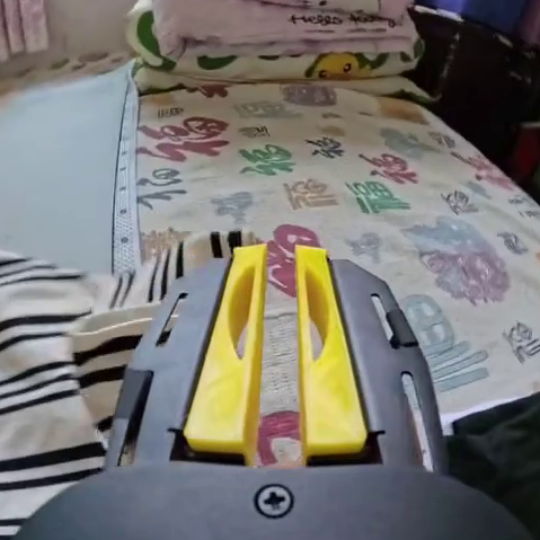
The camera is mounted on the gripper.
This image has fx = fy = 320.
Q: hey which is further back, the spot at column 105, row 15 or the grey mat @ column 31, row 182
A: The spot at column 105, row 15.
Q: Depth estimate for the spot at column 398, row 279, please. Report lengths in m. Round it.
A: 0.56 m.
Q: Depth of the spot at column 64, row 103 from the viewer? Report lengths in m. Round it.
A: 0.99 m.
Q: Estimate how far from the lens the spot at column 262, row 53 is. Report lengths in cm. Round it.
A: 100 cm.
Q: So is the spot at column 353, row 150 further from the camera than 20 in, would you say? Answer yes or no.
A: Yes.
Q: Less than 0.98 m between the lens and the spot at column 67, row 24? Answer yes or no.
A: No.
